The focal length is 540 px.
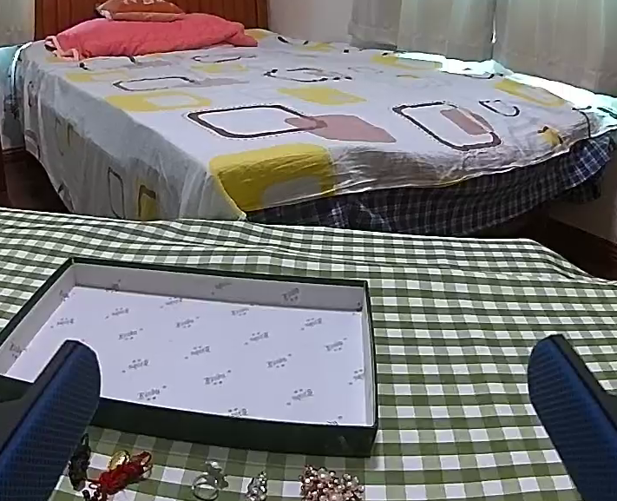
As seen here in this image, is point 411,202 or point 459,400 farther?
point 411,202

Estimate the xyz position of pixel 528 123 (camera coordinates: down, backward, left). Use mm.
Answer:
(-342, -1359, -614)

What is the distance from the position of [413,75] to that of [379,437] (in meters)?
1.55

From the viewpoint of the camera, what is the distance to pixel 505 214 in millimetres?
1311

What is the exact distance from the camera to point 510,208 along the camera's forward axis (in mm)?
1307

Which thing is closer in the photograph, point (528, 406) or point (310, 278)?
point (528, 406)

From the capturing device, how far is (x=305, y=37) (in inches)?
108.95

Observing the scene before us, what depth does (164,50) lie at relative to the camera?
7.064 feet

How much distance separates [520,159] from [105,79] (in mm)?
1199

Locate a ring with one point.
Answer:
(208, 481)

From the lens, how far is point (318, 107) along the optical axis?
1158mm

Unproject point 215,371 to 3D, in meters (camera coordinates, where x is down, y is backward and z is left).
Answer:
(0.108, -0.463, 0.082)

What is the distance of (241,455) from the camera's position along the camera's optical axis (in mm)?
379

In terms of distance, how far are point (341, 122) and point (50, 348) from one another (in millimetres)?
751

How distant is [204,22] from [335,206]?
1834mm

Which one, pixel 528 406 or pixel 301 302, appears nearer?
pixel 528 406

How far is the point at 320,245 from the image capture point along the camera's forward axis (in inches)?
29.10

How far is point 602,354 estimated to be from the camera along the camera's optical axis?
49.1 centimetres
